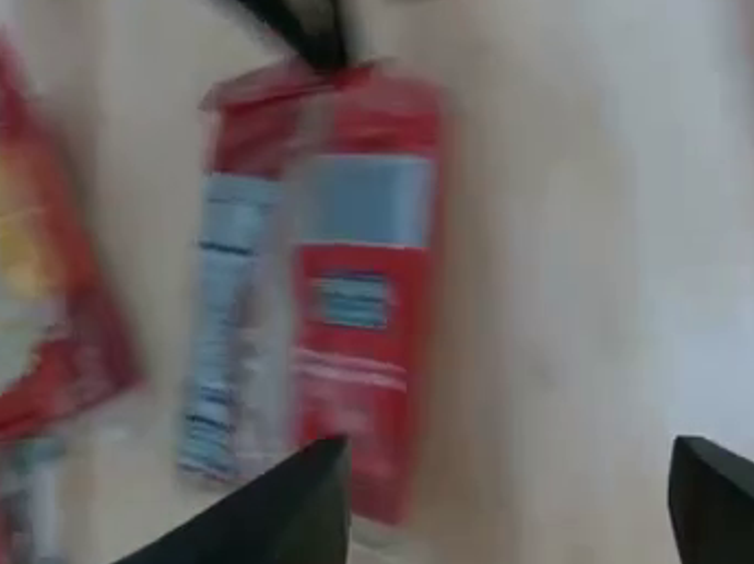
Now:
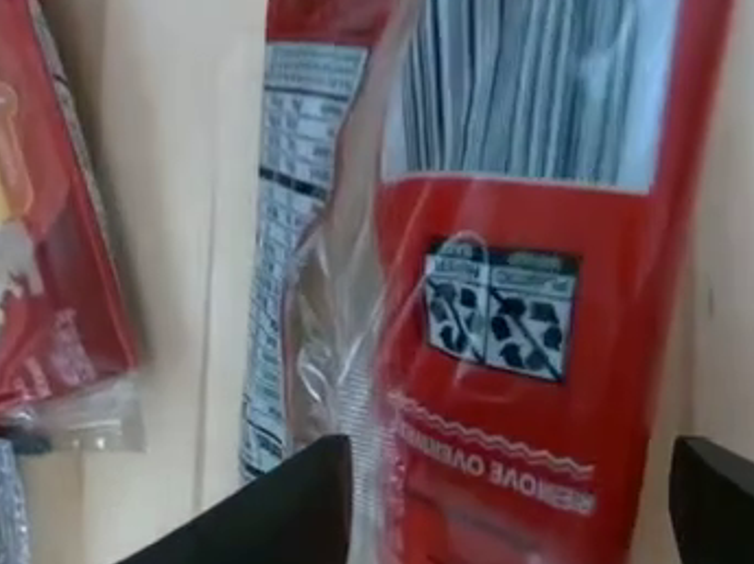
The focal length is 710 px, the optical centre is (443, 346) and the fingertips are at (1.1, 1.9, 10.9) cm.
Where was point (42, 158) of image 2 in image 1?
[70, 247]
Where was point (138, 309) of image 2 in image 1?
[131, 342]
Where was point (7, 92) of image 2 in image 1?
[44, 205]
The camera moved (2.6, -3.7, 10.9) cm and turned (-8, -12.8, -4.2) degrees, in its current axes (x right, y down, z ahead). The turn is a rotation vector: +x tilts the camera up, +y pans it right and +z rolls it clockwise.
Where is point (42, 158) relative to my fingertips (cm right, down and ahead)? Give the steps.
Match in image 1: (70, 247)
Lens distortion: small
Without the rotation = (70, 247) rotated by (8, 12.8, 4.2) degrees = (257, 136)
Parallax in x = 257 - 42 = 215 px
Pixels from centre = 257 - 443 = -186 px
Depth = (focal length * move right - pixels from centre * move ahead) / parallax = (710 * 2.6 - (-186) * 10.9) / 215 = (1846 - (-2027.4)) / 215 = 3873.4 / 215 = 18.0 cm
Right of the camera = (x - centre x) * depth / focal length = (42 - 443) * 18.0 / 710 = -10.2 cm
Down from the camera = (y - centre y) * depth / focal length = (158 - 346) * 18.0 / 710 = -4.8 cm
From the fingertips = (right, down, depth) - fingertips = (-10.2, -4.8, 18.0) - (1.1, 1.9, 10.9) = (-11.3, -6.7, 7.1) cm
Would closing now pinch that exact spot? no
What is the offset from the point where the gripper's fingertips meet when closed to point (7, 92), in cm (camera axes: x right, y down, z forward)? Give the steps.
Match in image 1: (44, 205)
Lens distortion: small
Without the rotation = (44, 205) rotated by (8, 12.8, 4.2) degrees = (235, 94)
Parallax in x = 235 - 7 = 228 px
Pixels from centre = 235 - 443 = -208 px
Depth = (focal length * move right - pixels from centre * move ahead) / parallax = (710 * 2.6 - (-208) * 10.9) / 228 = (1846 - (-2267.2)) / 228 = 4113.2 / 228 = 18.0 cm
Right of the camera ~ -11.2 cm
Down from the camera ~ -6.5 cm
From the fingertips = (right, down, depth) - fingertips = (-11.2, -6.5, 18.0) - (1.1, 1.9, 10.9) = (-12.3, -8.4, 7.1) cm
Would closing now pinch that exact spot? no
